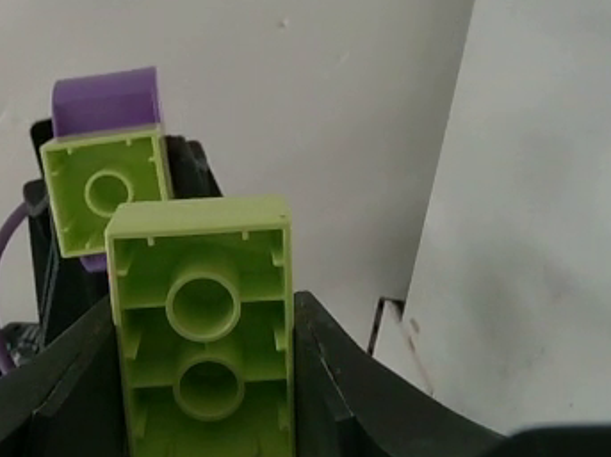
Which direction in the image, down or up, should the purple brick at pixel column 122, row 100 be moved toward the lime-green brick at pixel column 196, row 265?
down
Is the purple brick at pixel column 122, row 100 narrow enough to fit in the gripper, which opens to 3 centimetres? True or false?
true
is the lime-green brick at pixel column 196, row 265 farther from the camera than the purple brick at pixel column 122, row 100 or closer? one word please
closer
